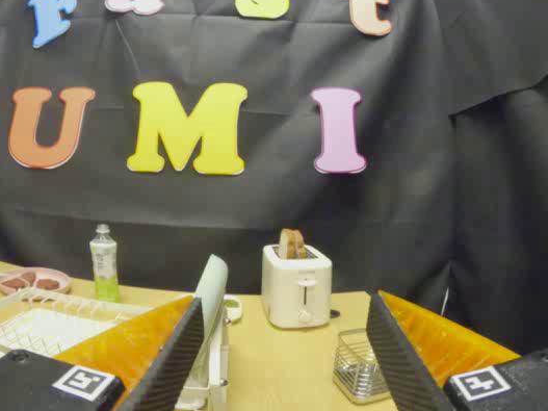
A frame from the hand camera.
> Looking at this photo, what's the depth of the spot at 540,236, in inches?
24.1
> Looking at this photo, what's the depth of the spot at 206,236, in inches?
37.6
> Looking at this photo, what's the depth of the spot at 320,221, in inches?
39.3
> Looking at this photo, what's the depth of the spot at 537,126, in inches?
23.8
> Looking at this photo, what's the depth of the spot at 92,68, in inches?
35.2
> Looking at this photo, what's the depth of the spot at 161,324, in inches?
4.8
